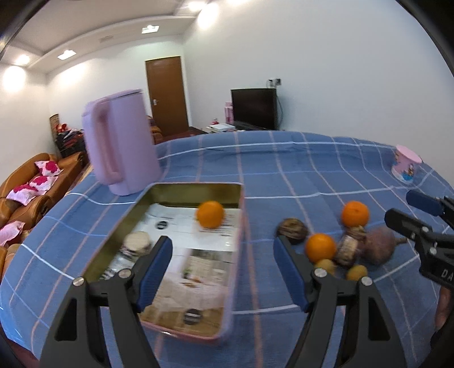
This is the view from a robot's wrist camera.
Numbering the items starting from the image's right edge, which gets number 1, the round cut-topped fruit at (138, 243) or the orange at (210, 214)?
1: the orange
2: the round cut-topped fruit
1
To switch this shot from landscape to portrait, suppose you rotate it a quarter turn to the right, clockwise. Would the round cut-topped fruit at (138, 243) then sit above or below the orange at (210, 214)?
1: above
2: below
1
